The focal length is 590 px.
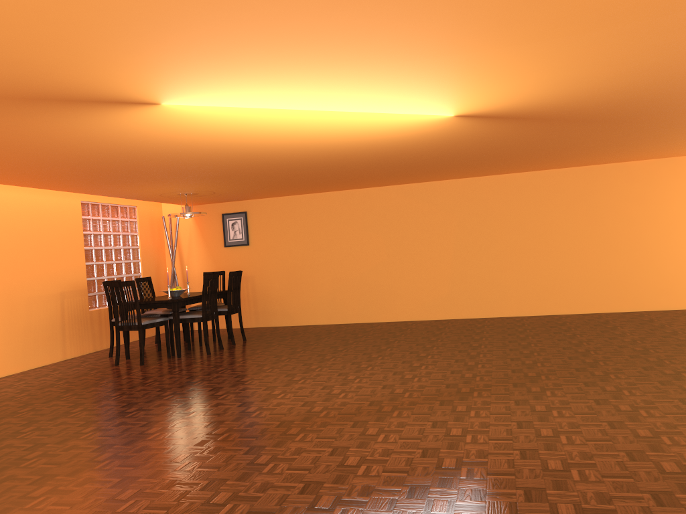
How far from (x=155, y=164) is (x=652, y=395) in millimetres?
3773

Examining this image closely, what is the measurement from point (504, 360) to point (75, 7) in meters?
3.77

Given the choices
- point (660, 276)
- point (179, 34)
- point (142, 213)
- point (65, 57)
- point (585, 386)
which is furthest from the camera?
point (142, 213)

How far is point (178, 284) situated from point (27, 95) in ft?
18.1

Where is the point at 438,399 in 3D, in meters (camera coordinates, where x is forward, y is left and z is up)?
(3.53, -0.57, -0.85)

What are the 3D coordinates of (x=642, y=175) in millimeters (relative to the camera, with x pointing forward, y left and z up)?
(6739, -3401, 923)

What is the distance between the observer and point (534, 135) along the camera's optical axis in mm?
4608

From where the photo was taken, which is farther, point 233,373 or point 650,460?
point 233,373

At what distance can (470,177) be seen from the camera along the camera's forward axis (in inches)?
281

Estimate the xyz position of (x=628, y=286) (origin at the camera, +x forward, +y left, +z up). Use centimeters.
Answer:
(680, -327, -33)

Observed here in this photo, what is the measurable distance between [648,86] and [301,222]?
5032 millimetres

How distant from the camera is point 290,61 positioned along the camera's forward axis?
244cm

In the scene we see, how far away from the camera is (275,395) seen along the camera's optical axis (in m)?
3.96

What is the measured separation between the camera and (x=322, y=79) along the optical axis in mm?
2732

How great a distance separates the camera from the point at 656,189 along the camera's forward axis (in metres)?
6.71

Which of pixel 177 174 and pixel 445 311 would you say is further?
pixel 445 311

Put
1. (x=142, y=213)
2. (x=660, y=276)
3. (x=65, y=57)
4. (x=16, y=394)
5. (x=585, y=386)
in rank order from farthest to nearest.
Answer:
(x=142, y=213) → (x=660, y=276) → (x=16, y=394) → (x=585, y=386) → (x=65, y=57)

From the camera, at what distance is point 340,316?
7.68m

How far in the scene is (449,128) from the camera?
4.10m

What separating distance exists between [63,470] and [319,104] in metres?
2.19

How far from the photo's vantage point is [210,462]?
2.72m

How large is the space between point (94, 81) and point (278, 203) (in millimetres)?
5350

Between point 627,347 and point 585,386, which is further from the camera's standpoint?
point 627,347
